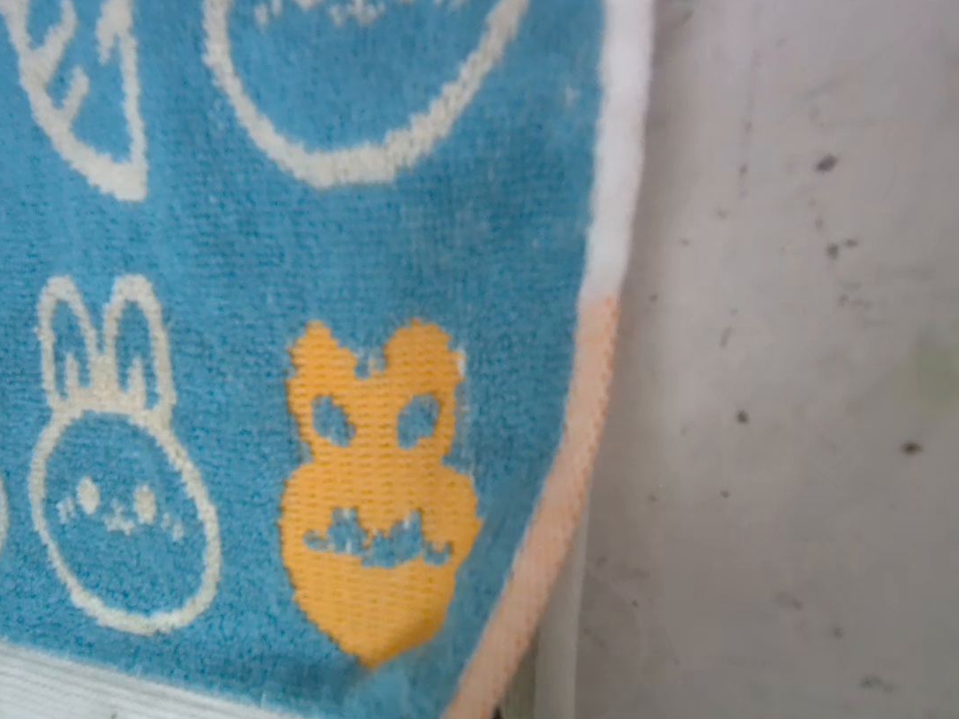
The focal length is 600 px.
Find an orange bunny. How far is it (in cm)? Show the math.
Position in the image: (375, 496)
Edge pixels: (375, 368), (383, 663)
Size in the image = √((383 − 375)² + (663 − 368)²) = 295 px
True size ≈ 4.9 cm
Distance from the camera = focal length × true size / size in the image = 600 × 4.9 / 295 = 10.0 cm
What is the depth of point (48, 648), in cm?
13.9
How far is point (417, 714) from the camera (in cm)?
8.9
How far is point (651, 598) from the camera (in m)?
0.093
